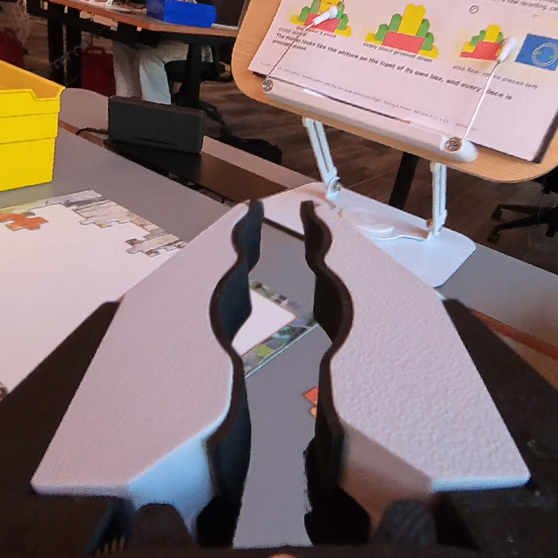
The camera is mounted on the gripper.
Between the puzzle board at column 22, row 275 and the point at column 500, row 358, which is nearer the lens? Tell me briefly. -> Looks like the point at column 500, row 358.
Does the point at column 204, row 314 appear deeper in the image than the point at column 258, row 126? -> no
Find the depth of the point at column 99, row 482. Tell me briefly. -> About 6.7 centimetres from the camera.
What distance is the point at column 230, row 196 from the camera at? Answer in a sentence. -> I'd say 57.3 centimetres.
How much distance separates the camera from the point at column 365, row 33? Tell me briefly. -> 42.8 centimetres from the camera.
Tell me the distance from the viewpoint to the point at column 476, row 387. Tell me briefly. -> Around 7.8 centimetres.
How far is the puzzle board at column 22, row 275 located from the point at column 99, row 482? Answer in a sentence. -> It's about 35.1 centimetres.
